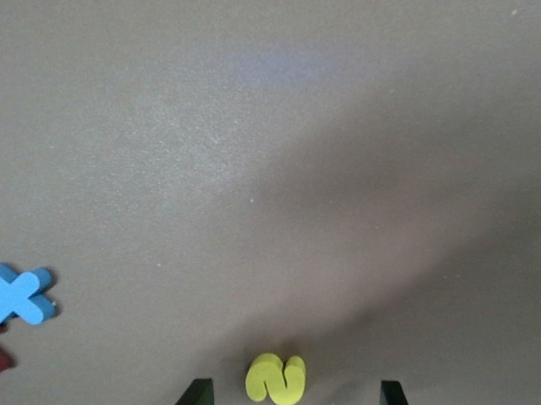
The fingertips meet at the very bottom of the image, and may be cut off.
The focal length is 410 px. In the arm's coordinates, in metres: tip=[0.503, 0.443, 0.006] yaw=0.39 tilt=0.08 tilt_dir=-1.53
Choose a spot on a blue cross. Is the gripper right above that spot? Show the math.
Blue cross: at (20, 295)
Going straight down, the gripper lands at: (300, 395)
Error right in the image ≈ -0.112 m
Error up in the image ≈ 0.043 m
Image right, in the arm's axes = (cos(yaw), sin(yaw)) = (cos(0.39), sin(0.39)) = (0.925, 0.380)
Image up, in the arm's axes = (-sin(yaw), cos(yaw)) = (-0.380, 0.925)
Move = error right × image right + error up × image up = -0.112 × (0.925, 0.380) + 0.043 × (-0.380, 0.925) = (-0.120, -0.003) m
Goal = tip + move = (0.503, 0.443) + (-0.120, -0.003) = (0.383, 0.440) m
Distance to move = √((-0.120)² + (-0.003)²) = 0.120 m
Lined up (within 0.02 m)? 0.120 ≥ 0.02, so no
